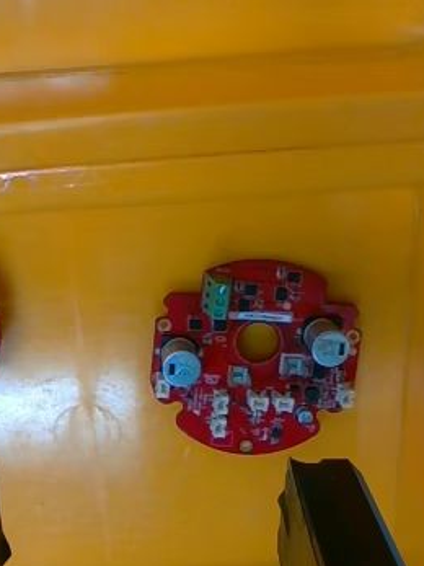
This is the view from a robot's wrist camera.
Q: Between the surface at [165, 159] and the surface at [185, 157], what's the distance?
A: 0.006 metres.
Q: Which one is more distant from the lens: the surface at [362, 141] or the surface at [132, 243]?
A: The surface at [132, 243].
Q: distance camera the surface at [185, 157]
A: 0.192 metres.
